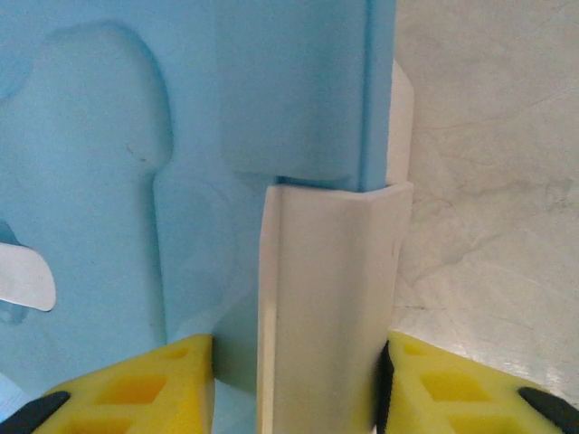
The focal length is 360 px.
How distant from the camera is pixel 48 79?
9.9 centimetres

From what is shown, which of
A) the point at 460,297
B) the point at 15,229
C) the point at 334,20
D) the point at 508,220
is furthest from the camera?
the point at 460,297

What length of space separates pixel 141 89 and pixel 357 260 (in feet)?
0.200

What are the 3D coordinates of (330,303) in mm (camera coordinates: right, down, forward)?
(9, 16, 67)

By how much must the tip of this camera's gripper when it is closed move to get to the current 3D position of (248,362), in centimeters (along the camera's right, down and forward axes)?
(-1.0, -0.3, -1.4)

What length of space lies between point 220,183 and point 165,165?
1.7 cm

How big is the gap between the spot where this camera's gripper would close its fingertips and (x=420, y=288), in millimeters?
168

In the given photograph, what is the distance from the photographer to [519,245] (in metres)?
0.201

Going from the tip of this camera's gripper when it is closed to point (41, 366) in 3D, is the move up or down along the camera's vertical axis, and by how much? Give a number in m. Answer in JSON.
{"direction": "down", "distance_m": 0.024}

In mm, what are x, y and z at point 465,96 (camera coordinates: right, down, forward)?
(102, -69, 200)

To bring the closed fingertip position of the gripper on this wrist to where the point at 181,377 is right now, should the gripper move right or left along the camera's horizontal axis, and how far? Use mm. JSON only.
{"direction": "left", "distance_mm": 21}

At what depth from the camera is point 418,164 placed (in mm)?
220

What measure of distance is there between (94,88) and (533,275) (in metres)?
0.230

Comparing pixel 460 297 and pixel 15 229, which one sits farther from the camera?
pixel 460 297

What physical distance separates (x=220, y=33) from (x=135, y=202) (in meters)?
0.047

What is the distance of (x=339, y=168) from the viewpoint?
0.202 feet

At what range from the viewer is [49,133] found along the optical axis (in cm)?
10.4

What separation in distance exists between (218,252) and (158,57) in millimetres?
44

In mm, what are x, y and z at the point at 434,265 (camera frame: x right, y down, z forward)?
(96, 30, 228)

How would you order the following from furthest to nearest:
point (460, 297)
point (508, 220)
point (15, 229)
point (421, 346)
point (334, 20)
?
point (460, 297)
point (508, 220)
point (15, 229)
point (421, 346)
point (334, 20)

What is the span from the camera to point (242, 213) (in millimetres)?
72

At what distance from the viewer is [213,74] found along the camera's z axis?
0.227 ft

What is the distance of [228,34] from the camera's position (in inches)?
2.56

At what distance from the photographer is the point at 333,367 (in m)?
0.070

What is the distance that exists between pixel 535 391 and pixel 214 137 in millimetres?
75

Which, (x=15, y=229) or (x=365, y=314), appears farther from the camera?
(x=15, y=229)

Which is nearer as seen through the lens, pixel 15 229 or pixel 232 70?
pixel 232 70
